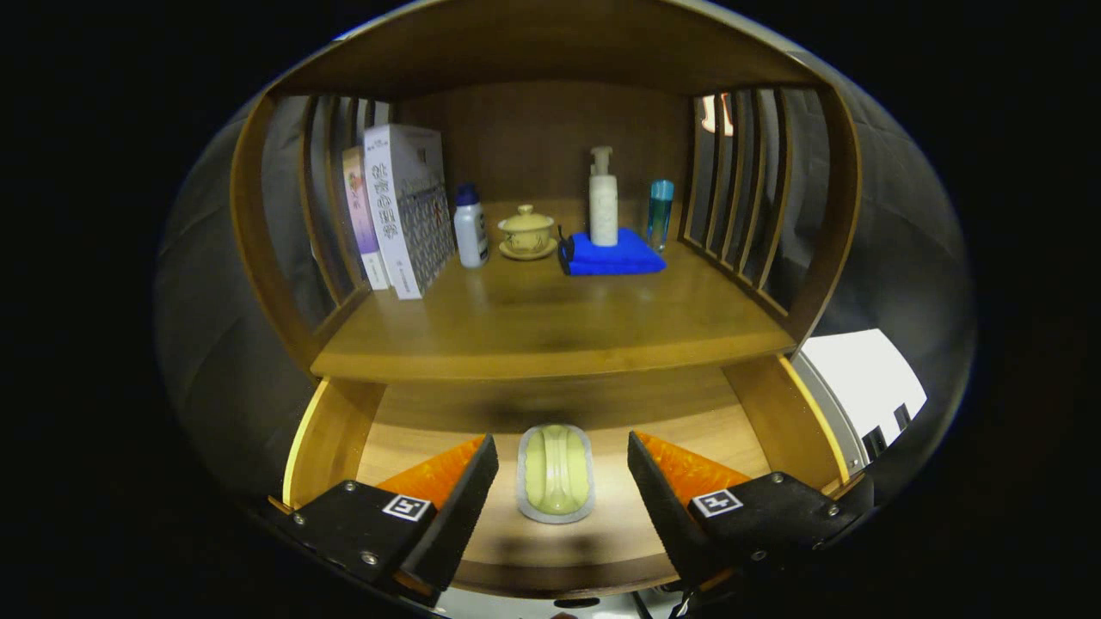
(1) Find the pump bottle and give the pixel.
Solution: x=603, y=199
(2) Is there a folded blue cloth in view? Yes or no?
Solution: yes
